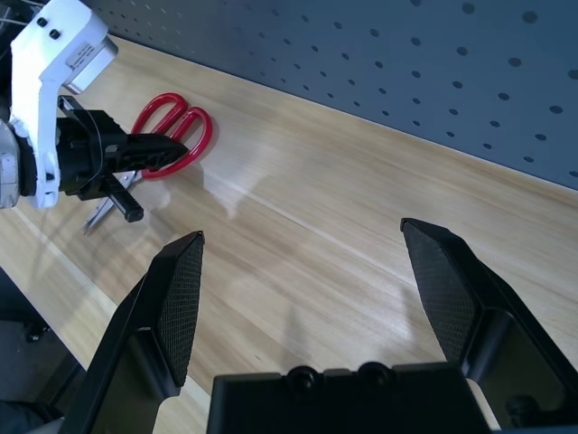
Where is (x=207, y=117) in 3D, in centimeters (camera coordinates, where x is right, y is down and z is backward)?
(-7.0, -8.9, -32.2)

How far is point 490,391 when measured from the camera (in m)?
0.084

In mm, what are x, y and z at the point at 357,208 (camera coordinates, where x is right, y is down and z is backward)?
(51, -6, -248)

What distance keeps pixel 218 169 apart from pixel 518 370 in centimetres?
26.5

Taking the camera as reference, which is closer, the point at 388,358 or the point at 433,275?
the point at 433,275

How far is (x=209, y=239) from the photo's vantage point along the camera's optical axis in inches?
11.13

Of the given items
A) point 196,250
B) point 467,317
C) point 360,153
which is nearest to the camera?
point 467,317

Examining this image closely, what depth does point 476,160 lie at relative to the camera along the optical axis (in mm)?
231

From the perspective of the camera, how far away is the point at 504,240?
209mm

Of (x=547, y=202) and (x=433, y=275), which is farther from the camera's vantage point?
(x=547, y=202)

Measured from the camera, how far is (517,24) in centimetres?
13.8

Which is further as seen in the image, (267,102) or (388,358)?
(267,102)

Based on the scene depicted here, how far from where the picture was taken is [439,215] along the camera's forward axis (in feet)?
0.746

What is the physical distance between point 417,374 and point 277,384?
0.025 meters

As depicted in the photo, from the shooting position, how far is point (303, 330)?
23.1cm

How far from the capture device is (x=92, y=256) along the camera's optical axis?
31.9cm

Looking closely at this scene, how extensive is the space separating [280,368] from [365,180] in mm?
140

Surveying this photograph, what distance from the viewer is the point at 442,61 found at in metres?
0.176

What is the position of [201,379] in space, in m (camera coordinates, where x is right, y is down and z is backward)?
(-0.057, 0.111, -0.242)

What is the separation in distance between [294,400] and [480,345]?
0.049 m

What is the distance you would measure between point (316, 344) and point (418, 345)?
2.41 inches

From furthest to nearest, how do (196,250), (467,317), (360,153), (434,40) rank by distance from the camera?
(360,153), (434,40), (196,250), (467,317)

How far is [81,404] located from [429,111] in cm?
22.3
